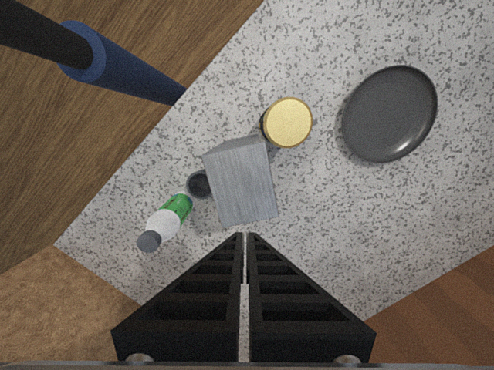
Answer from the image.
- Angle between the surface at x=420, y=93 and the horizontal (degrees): 23 deg
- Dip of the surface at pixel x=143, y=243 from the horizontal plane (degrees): 0 deg
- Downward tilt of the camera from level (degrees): 73 deg
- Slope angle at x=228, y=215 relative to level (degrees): 0 deg
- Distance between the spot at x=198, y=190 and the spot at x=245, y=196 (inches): 8 inches
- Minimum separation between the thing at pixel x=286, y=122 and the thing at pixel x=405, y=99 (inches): 3 inches
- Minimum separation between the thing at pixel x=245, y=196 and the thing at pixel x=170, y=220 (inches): 4 inches
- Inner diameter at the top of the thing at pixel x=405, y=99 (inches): 6 inches
